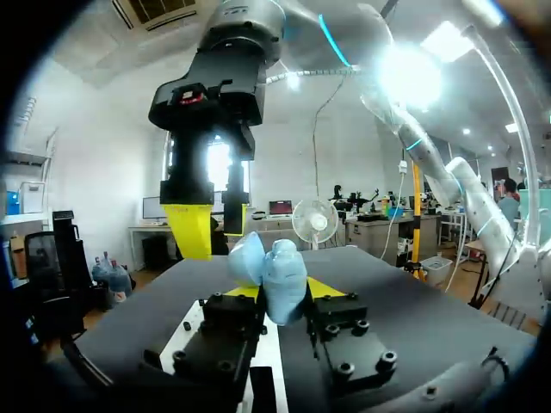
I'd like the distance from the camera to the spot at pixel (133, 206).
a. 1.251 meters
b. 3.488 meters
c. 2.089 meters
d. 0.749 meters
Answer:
c
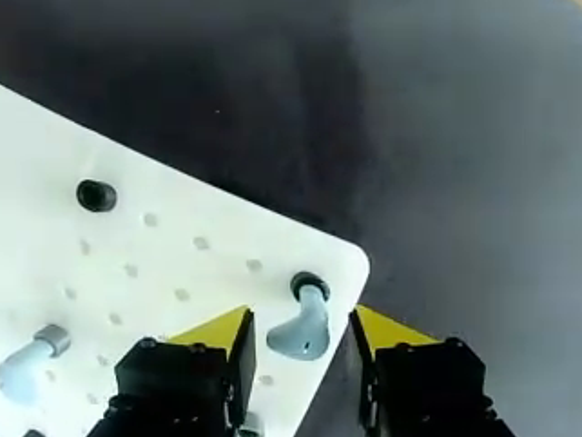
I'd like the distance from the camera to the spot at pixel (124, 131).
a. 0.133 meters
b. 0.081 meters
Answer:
a
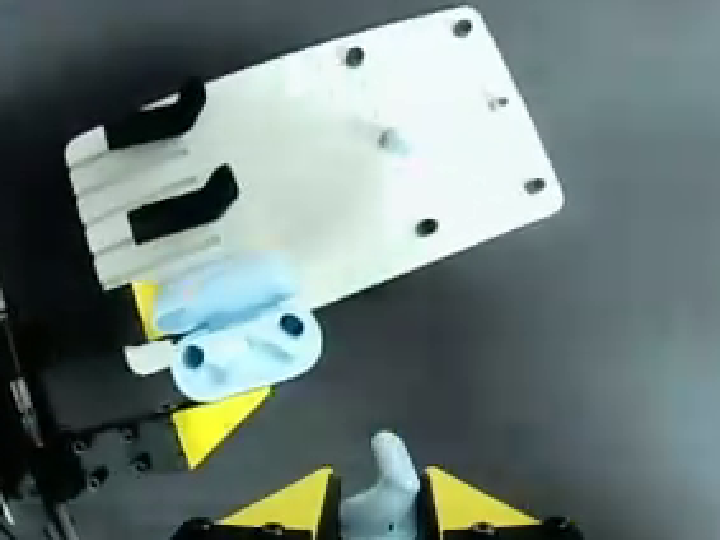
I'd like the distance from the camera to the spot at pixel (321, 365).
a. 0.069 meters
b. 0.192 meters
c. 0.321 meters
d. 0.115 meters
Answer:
c
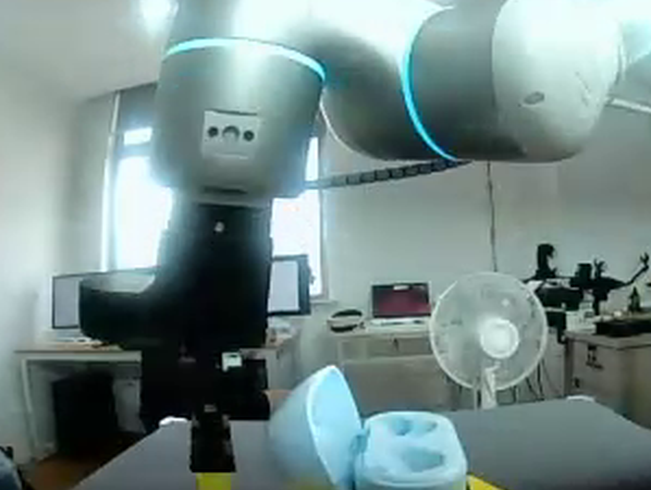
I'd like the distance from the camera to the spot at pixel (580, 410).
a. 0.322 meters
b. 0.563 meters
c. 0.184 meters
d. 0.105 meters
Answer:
b
